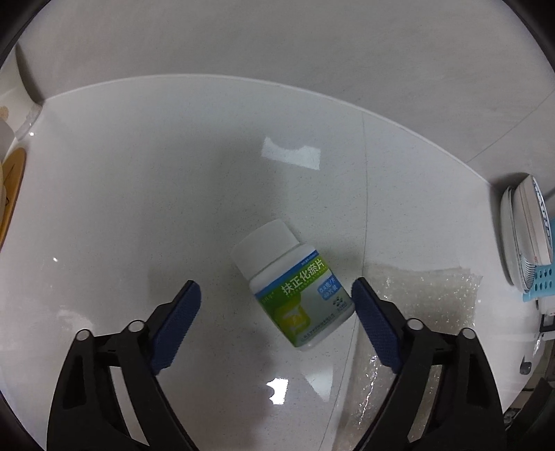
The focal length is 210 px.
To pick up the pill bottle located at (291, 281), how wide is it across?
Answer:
Probably around 3.8 cm.
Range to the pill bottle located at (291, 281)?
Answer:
I'd estimate 10.1 cm.
